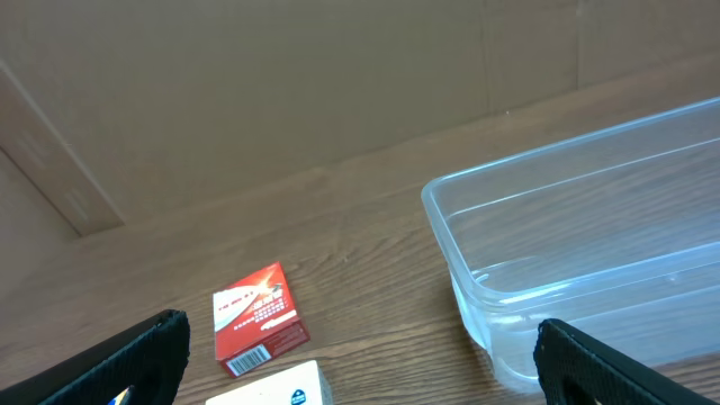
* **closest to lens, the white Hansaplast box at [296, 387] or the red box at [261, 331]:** the white Hansaplast box
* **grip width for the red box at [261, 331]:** 73mm
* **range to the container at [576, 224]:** 336mm
